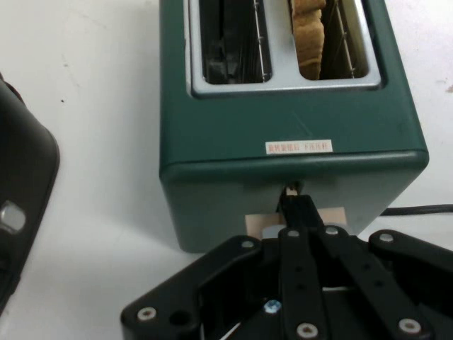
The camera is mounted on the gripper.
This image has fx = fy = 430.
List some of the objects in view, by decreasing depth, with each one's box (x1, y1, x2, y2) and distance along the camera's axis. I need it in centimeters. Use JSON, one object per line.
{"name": "black plastic object", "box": [381, 204, 453, 216], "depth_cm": 34.3}
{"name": "black plastic object", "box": [0, 75, 59, 312], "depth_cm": 30.9}
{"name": "bread slice", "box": [292, 0, 326, 80], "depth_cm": 21.6}
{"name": "green toaster", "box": [160, 0, 429, 252], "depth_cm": 19.7}
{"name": "black plastic object", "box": [121, 196, 453, 340], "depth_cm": 14.1}

